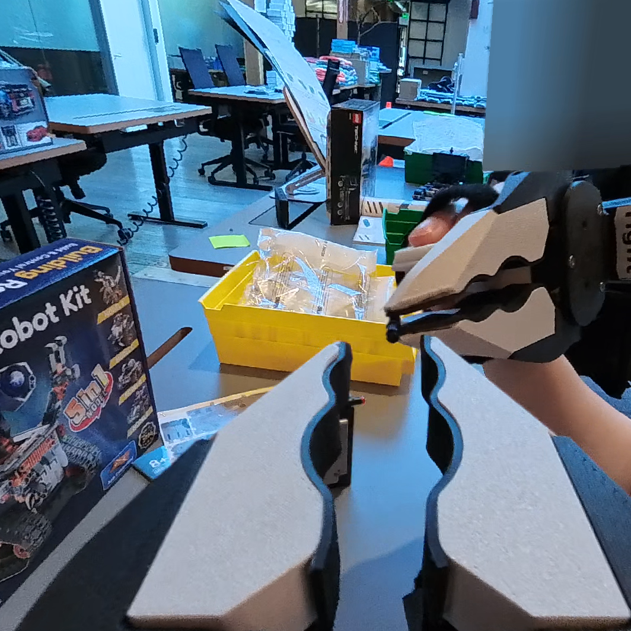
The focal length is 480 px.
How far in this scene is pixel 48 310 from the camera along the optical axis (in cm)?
40.6

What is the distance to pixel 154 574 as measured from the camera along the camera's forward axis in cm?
6.9

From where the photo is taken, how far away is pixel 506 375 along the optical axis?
0.357 metres

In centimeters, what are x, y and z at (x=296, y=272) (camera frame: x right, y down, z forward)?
(-1.7, -5.4, 75.9)

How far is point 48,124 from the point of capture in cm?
227.0

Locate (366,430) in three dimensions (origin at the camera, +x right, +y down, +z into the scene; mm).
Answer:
(70, 148, 575)

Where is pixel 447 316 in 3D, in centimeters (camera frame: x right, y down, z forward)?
(5.1, 0.2, 17.5)

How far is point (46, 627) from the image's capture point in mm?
63

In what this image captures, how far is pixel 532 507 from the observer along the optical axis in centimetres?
7.0

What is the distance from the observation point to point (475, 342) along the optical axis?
7.16 inches

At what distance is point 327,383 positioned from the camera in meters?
0.111

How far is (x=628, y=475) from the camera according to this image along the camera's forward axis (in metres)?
0.380
